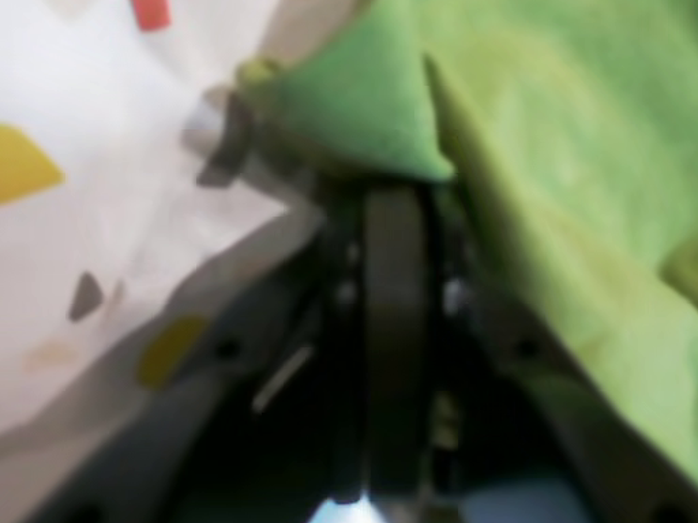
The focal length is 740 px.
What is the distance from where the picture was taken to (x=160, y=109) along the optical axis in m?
0.109

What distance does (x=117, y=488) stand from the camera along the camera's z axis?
0.228 feet

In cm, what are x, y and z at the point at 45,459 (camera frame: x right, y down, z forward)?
(-4.0, 2.6, 10.0)

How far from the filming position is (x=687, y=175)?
141 mm

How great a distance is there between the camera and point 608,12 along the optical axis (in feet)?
0.429

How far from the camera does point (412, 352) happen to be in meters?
0.092

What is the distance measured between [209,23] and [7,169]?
0.117ft

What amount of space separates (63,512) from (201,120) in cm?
6.2

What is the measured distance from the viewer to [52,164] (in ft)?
0.335

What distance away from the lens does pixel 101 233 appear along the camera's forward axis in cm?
10.5

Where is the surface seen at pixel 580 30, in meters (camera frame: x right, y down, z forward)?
(0.041, -0.040, 0.129)

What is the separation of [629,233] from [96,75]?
0.094 metres

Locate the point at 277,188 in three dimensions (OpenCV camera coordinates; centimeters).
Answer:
(-1.1, -1.1, 11.3)

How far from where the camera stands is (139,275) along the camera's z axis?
0.107 meters

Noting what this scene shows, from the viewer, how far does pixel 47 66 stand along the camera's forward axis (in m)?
0.101
